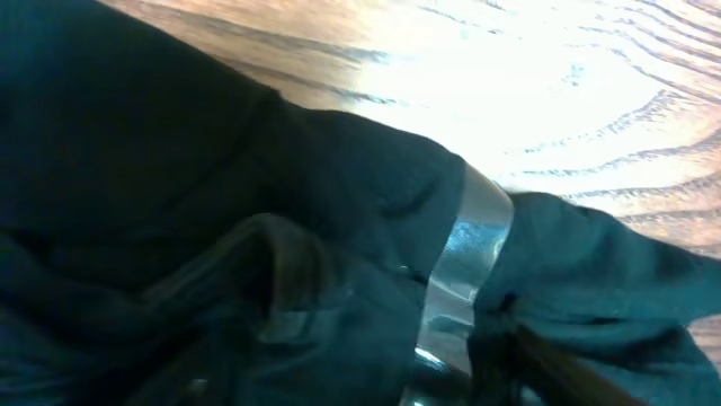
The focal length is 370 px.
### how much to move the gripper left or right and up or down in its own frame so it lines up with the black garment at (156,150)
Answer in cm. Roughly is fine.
left: 5; up: 4

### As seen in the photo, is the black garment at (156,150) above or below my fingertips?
above

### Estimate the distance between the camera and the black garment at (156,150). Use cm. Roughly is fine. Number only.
9

